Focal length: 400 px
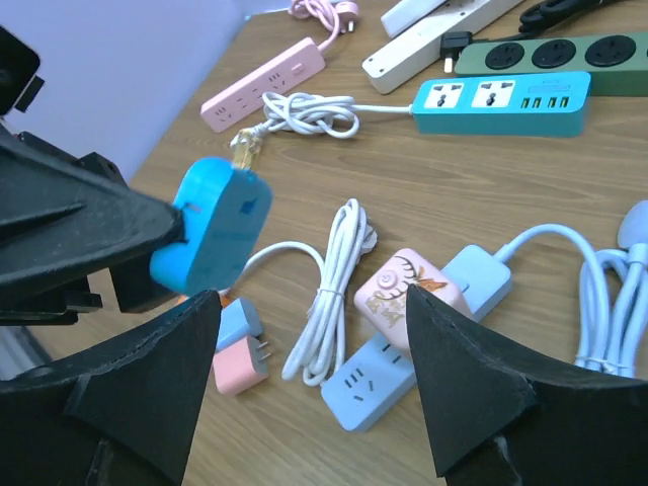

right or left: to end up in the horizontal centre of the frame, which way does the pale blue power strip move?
left
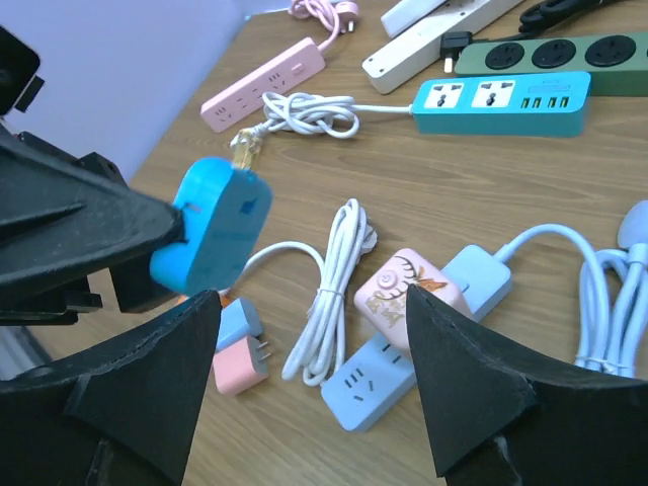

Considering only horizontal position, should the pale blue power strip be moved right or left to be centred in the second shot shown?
left
